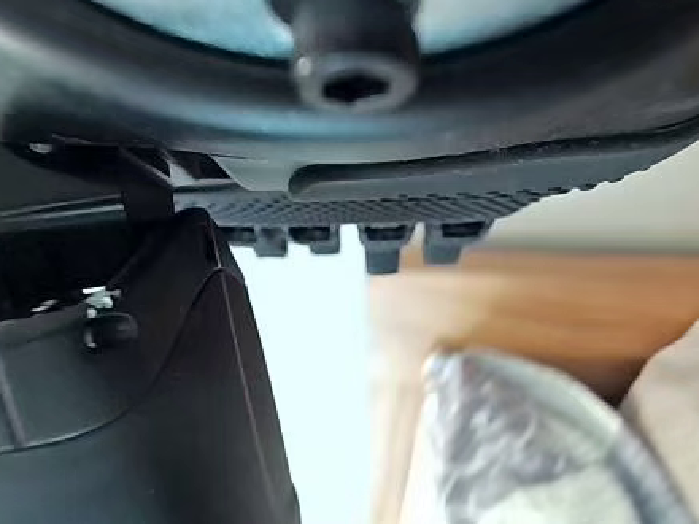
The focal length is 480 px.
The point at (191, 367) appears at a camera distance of 60 millimeters.
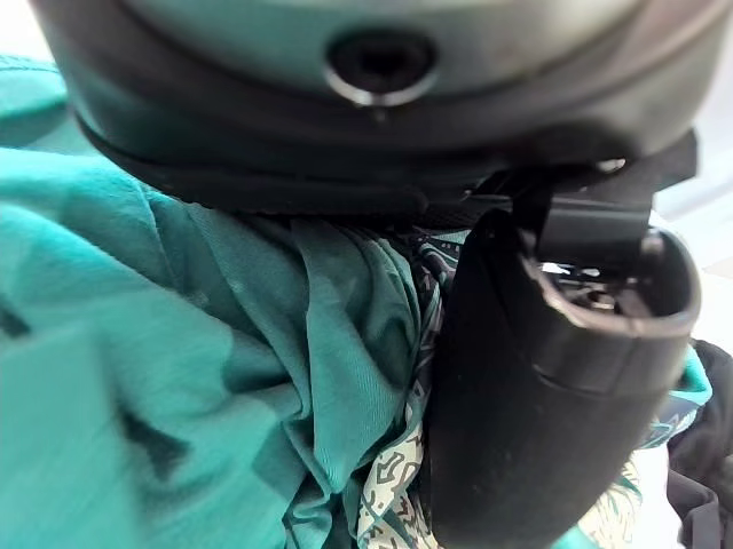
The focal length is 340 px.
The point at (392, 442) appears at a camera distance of 78 millimeters.
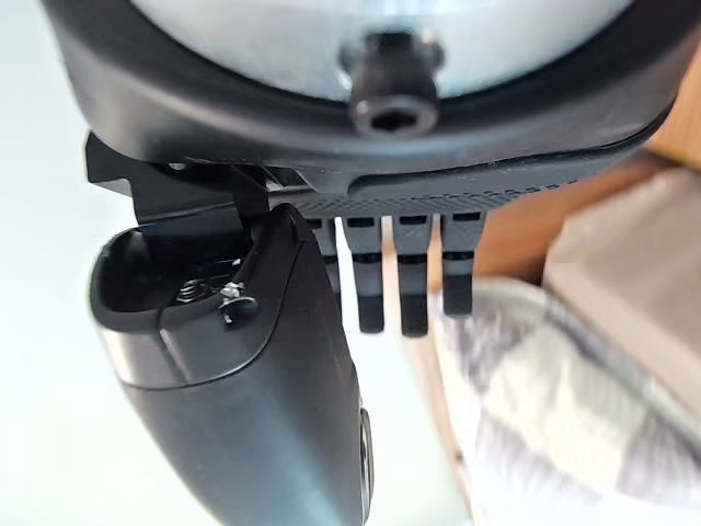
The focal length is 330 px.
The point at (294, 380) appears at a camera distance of 63 millimeters.
